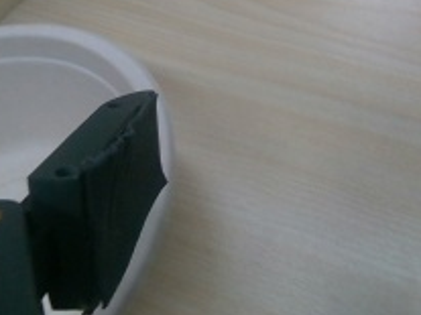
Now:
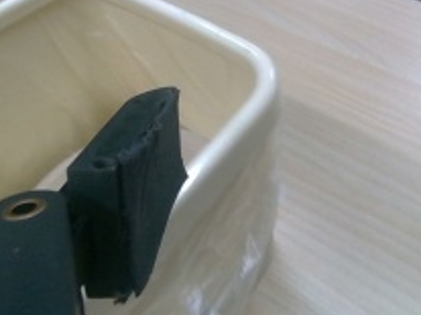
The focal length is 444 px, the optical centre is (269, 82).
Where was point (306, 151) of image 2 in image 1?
out of view
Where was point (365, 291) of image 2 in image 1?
out of view
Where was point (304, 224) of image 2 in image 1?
out of view
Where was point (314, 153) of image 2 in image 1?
out of view
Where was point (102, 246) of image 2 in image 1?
on the gripper
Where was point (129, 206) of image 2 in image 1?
on the gripper
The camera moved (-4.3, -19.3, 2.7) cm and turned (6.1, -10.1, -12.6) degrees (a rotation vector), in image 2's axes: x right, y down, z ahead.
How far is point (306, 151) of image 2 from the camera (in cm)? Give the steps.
Same point in image 1: out of view, so can't triangulate
Depth ~ 33.5 cm
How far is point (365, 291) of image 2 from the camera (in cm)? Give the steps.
Same point in image 1: out of view, so can't triangulate
Depth ~ 26.0 cm
